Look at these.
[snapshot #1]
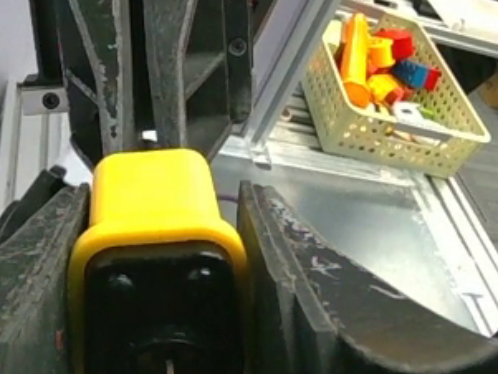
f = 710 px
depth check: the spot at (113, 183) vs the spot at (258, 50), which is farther spot at (258, 50)
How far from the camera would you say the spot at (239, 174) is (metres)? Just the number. 0.810
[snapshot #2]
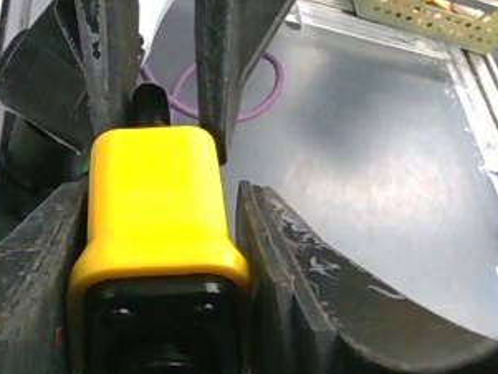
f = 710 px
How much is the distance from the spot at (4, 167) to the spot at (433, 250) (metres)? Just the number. 0.385
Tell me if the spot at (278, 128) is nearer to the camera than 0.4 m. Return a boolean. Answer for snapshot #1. false
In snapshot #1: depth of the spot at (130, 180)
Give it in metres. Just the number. 0.120
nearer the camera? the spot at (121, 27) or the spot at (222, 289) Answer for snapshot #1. spot at (222, 289)
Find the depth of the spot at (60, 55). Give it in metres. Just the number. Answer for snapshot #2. 0.413
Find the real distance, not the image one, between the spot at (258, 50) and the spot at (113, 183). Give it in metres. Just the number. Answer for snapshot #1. 0.696
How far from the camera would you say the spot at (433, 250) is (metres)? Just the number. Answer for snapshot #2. 0.665
